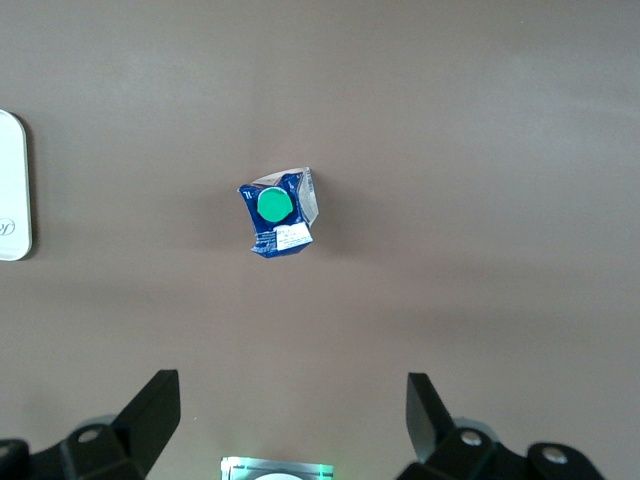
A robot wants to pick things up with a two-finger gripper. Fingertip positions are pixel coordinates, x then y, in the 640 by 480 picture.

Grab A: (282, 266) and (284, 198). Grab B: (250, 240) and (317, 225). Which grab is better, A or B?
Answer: B

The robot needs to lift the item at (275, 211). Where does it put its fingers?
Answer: [[246, 223], [314, 206]]

